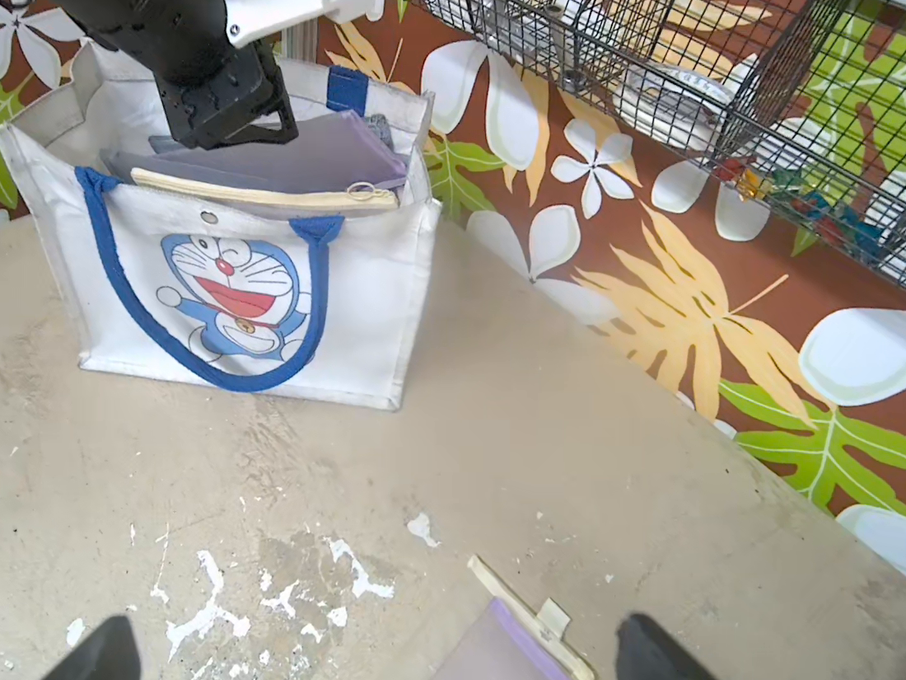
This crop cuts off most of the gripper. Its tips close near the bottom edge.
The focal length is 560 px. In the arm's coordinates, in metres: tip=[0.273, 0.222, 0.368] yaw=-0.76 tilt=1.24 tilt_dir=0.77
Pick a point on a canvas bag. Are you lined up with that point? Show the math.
Canvas bag: at (359, 319)
Spot straight below the gripper: below the picture
Error right in the picture ≈ 0.012 m
Error up in the picture ≈ 0.308 m
Picture right, in the arm's axes = (cos(yaw), sin(yaw)) = (cos(-0.76), sin(-0.76)) = (0.725, -0.689)
Picture up, in the arm's axes = (-sin(yaw), cos(yaw)) = (0.689, 0.725)
Move = error right × picture right + error up × picture up = 0.012 × (0.725, -0.689) + 0.308 × (0.689, 0.725) = (0.221, 0.215) m
New position = tip + move = (0.273, 0.222) + (0.221, 0.215) = (0.494, 0.437) m
Distance to move = √(0.221² + 0.215²) = 0.308 m
Lined up (within 0.02 m)? 0.308 ≥ 0.02, so no
